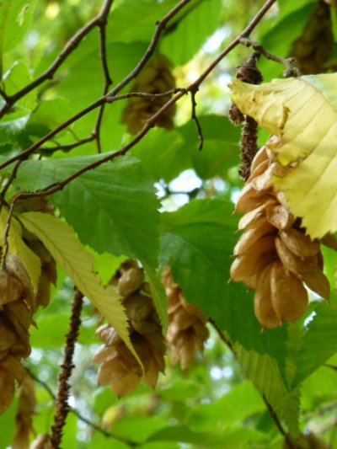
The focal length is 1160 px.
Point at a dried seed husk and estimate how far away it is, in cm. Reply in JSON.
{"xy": [264, 300], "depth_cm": 29.1}
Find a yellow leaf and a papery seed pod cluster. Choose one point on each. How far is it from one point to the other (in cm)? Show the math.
Yellow leaf: pixel (78, 268), depth ~ 35.9 cm
Papery seed pod cluster: pixel (275, 248), depth ~ 29.3 cm
Gap in the image plane ~ 5.5 cm
Depth gap = 35.9 - 29.3 = 6.6 cm
Total distance = sqrt(gap in the image plane**2 + depth gap**2) = sqrt(5.5**2 + 6.6**2) = 8.6 cm
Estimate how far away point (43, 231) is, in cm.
37.3
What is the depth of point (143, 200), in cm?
37.0
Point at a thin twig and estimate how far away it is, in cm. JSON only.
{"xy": [66, 372], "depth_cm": 41.0}
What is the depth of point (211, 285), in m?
0.419
